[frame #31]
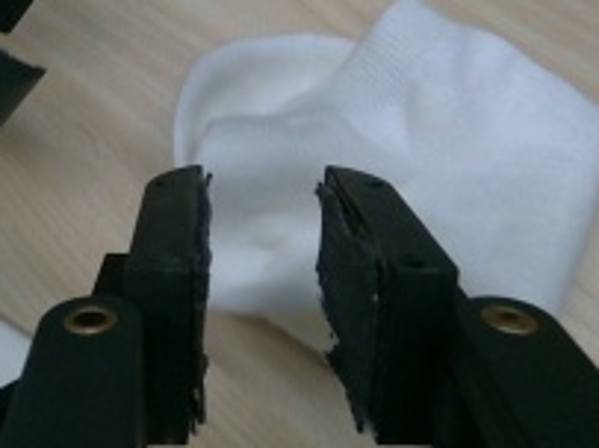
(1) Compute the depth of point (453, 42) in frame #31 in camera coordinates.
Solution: 15.6 centimeters
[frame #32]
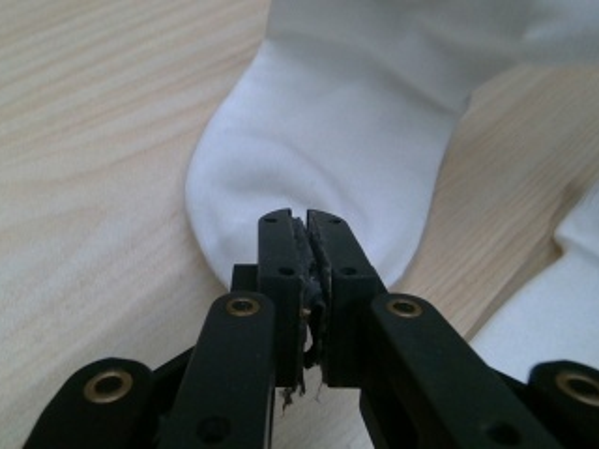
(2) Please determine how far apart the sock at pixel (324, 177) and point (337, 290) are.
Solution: 5.2 centimeters
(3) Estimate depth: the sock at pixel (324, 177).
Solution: 11.9 centimeters
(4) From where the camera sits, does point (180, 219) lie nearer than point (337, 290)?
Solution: nope
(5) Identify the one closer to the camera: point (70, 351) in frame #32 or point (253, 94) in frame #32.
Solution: point (70, 351) in frame #32
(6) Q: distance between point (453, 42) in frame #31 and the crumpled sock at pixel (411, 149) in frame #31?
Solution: 2.9 centimeters
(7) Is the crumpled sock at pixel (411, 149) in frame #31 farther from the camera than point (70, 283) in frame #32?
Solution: yep
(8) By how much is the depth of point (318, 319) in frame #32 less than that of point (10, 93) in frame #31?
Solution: 3.7 centimeters
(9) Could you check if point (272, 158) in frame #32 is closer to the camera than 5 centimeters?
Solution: nope
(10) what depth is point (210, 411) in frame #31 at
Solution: 13.9 centimeters
